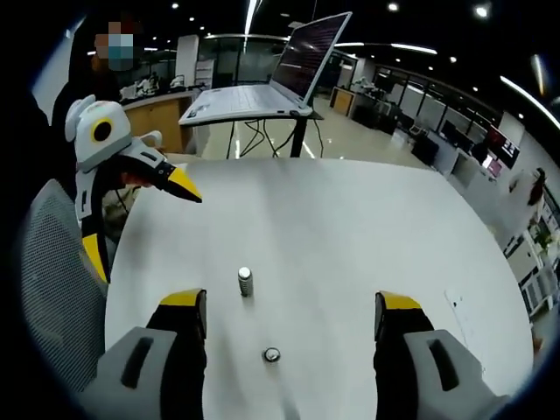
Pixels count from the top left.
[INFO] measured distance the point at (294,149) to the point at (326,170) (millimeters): 201
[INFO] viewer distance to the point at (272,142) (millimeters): 2213
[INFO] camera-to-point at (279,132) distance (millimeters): 2500
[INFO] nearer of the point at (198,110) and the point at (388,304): point at (388,304)
